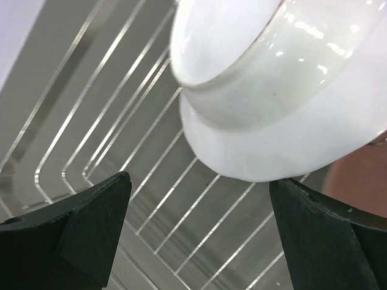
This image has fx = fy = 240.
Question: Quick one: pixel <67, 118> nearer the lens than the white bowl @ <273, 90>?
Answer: No.

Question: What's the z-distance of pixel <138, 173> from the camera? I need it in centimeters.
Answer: 29.5 cm or so.

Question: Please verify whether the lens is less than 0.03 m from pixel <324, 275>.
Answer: No.

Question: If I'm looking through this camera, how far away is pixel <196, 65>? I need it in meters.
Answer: 0.137 m.

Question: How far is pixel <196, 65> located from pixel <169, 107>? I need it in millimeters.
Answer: I get 149 mm.

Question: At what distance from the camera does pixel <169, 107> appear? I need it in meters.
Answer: The camera is 0.283 m from pixel <169, 107>.

